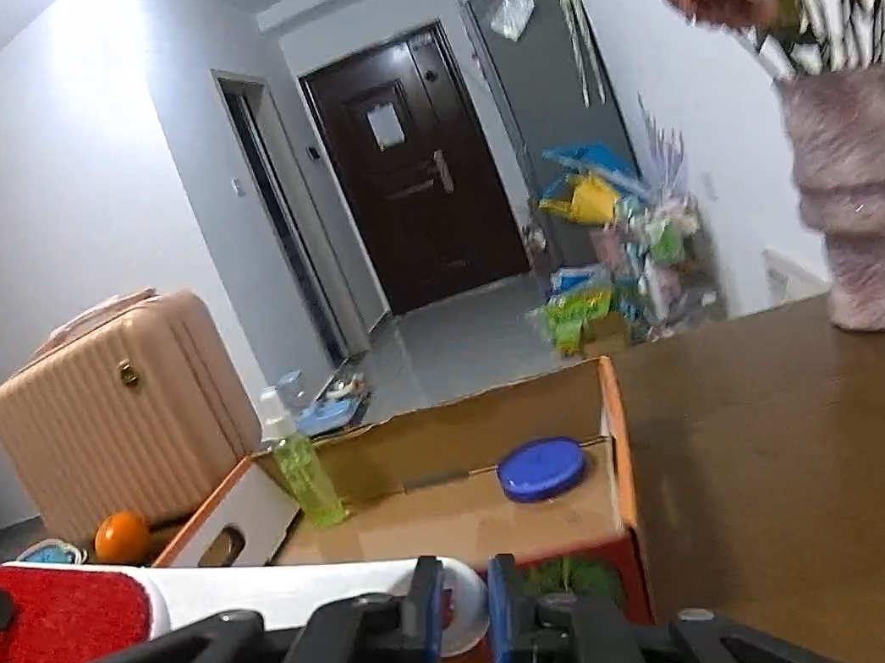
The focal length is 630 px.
Which is the smaller physical object here, the blue round lid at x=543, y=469 or the pinkish vase?
The blue round lid.

Taking the pinkish vase as reference, does the blue round lid lie to the right or left of it in the picture?
Left.

Which way, up or down in the image, would the blue round lid have to slide to end up at the pinkish vase?
Up.

